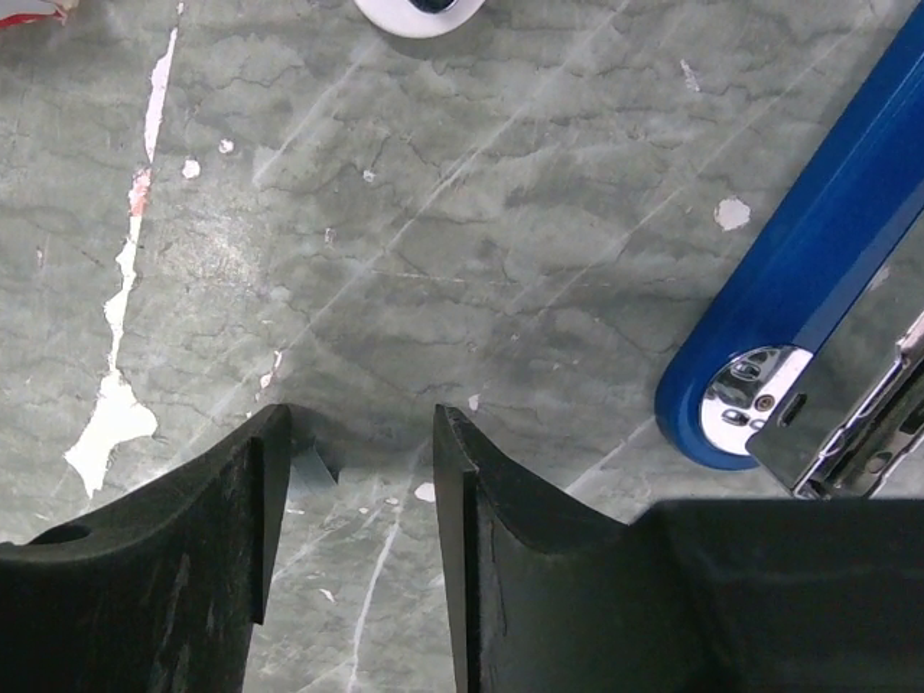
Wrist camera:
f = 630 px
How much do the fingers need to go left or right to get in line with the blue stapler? right 8.8 cm
